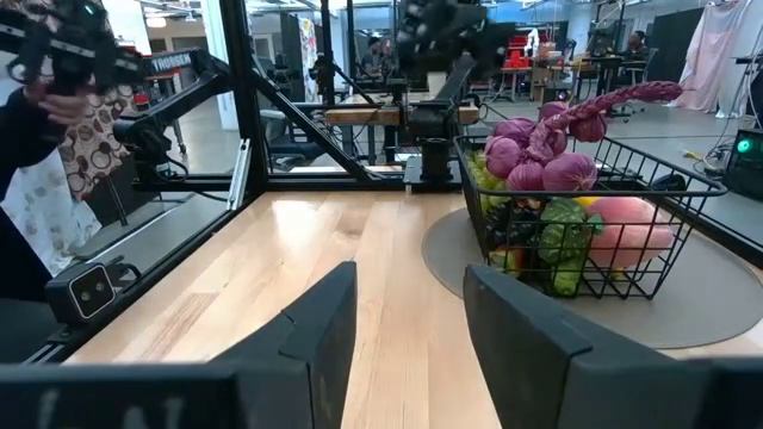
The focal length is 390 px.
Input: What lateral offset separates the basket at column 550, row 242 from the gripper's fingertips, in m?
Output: 0.167 right
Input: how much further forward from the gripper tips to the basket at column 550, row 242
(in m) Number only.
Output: 0.279
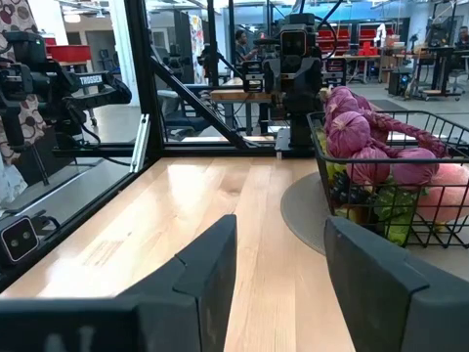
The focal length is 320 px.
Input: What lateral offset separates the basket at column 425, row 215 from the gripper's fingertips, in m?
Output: 0.200 right
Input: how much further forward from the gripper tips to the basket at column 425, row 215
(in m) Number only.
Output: 0.258
